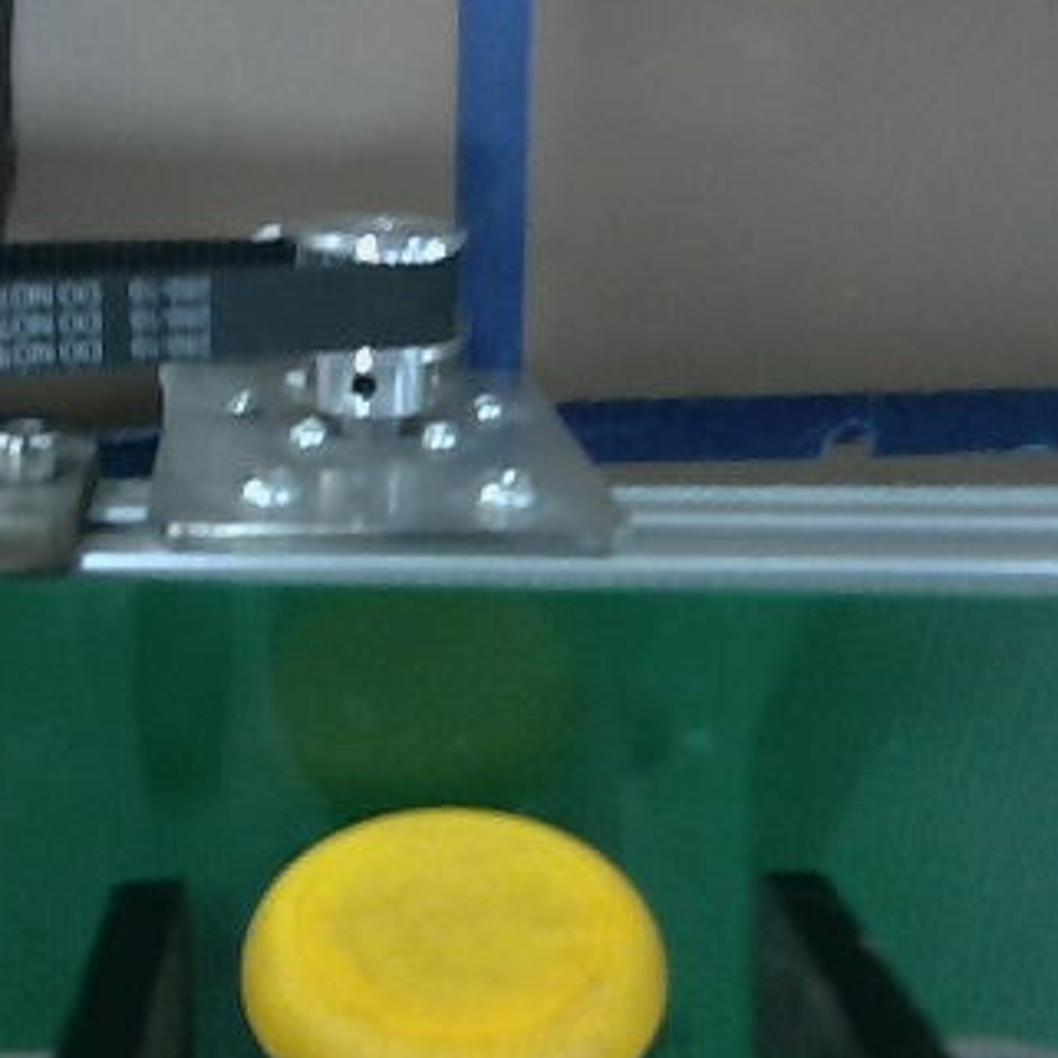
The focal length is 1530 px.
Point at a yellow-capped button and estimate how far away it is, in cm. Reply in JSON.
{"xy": [449, 964], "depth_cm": 13.9}
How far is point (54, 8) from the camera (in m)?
0.202
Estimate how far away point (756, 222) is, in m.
0.217
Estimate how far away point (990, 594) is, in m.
0.153
